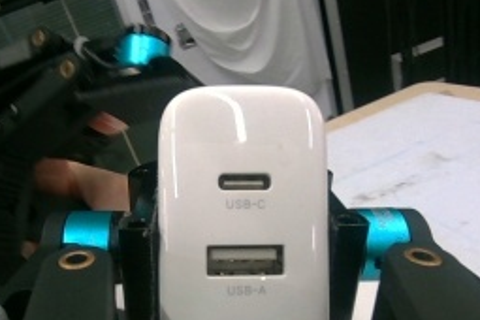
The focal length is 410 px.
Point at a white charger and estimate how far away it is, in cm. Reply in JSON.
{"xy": [243, 226], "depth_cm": 8.5}
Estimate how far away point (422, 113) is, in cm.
53.1
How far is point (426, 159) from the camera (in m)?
0.43
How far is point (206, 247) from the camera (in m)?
0.09
